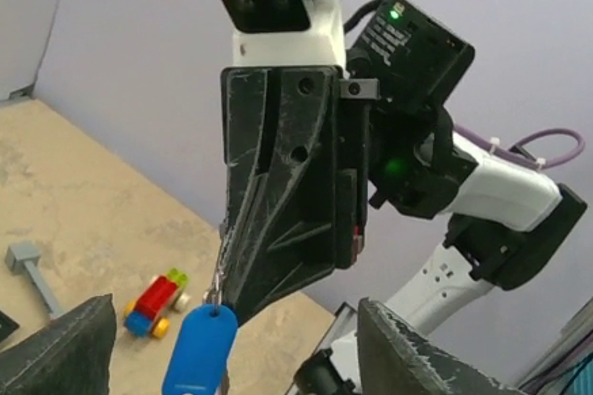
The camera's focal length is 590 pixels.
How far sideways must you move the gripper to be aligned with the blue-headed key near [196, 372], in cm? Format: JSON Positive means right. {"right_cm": -2.0}
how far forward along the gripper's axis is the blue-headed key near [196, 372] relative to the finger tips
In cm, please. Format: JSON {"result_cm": 2.4}
